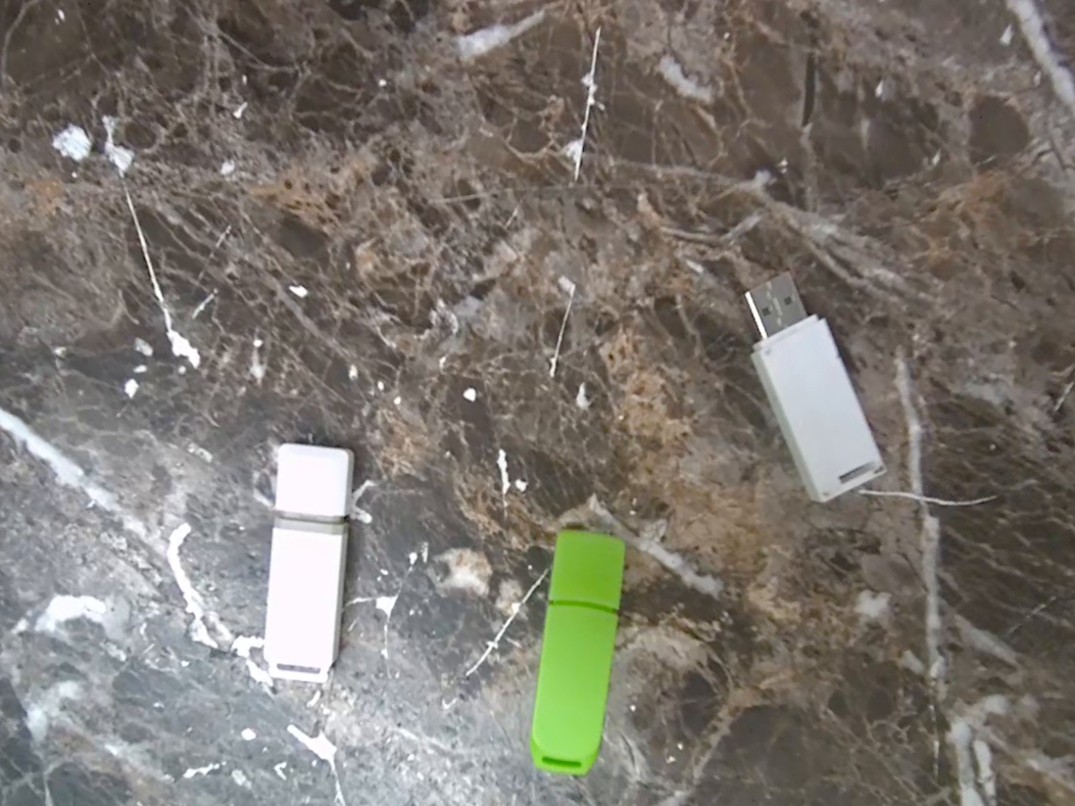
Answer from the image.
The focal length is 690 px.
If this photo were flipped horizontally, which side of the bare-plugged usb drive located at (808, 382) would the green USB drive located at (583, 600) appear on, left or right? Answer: right
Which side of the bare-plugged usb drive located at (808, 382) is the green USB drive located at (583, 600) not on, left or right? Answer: right
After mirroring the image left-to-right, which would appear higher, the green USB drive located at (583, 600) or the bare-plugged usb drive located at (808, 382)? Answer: the bare-plugged usb drive
